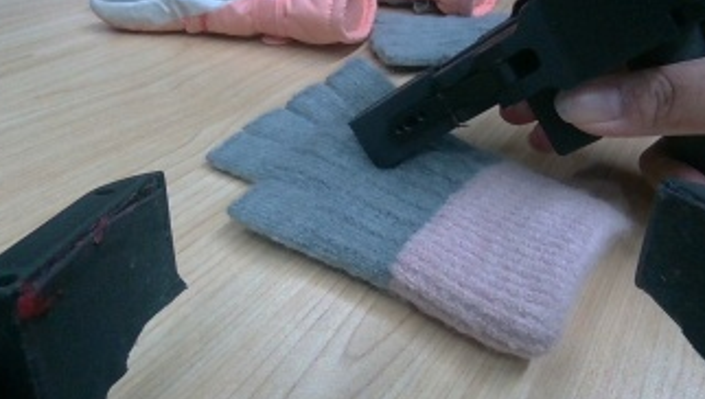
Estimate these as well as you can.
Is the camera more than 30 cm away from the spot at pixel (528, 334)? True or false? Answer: false
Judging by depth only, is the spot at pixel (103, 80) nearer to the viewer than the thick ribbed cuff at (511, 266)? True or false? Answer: false
